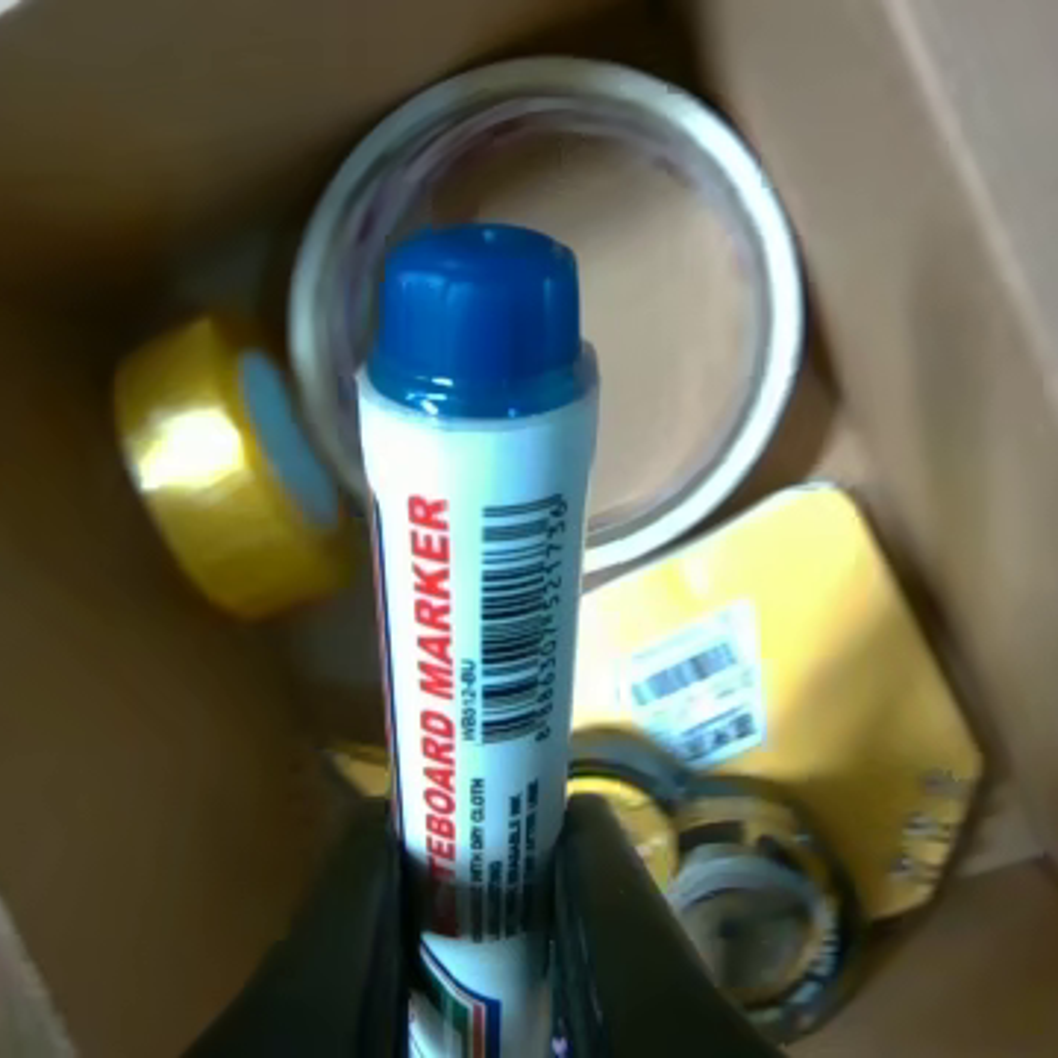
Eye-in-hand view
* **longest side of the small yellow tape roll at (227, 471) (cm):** 5.1
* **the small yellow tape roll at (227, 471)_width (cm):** 3.0
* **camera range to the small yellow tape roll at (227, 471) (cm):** 16.1
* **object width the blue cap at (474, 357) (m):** 0.012
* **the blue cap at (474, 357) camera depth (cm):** 5.6
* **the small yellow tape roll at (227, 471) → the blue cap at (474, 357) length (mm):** 113
